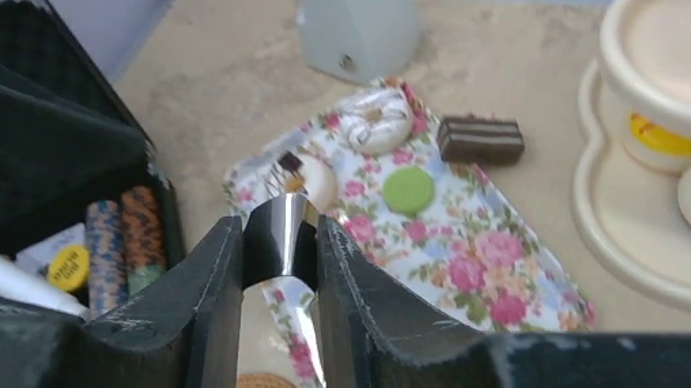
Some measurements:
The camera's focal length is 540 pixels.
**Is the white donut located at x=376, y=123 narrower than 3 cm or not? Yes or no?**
No

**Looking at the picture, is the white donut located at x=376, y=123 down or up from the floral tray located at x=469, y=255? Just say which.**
Up

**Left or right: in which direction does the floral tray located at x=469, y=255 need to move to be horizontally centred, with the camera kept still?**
Left

